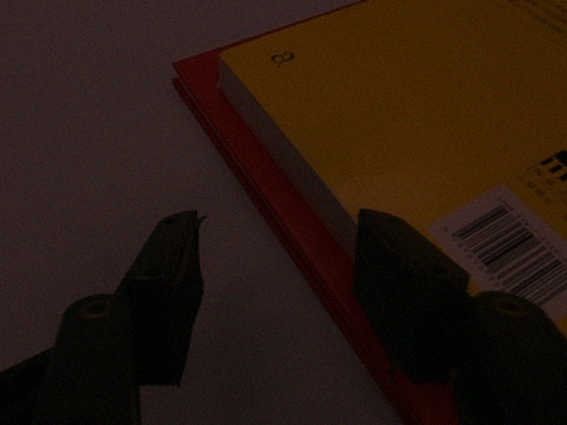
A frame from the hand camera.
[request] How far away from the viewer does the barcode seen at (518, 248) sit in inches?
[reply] 4.3 inches
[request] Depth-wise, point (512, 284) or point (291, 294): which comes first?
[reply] Point (512, 284)
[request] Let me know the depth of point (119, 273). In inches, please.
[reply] 4.9 inches
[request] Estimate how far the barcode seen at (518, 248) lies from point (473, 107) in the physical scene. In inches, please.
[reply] 2.1 inches
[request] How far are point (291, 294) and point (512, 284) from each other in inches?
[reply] 2.4 inches
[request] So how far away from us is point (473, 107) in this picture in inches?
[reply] 5.4 inches
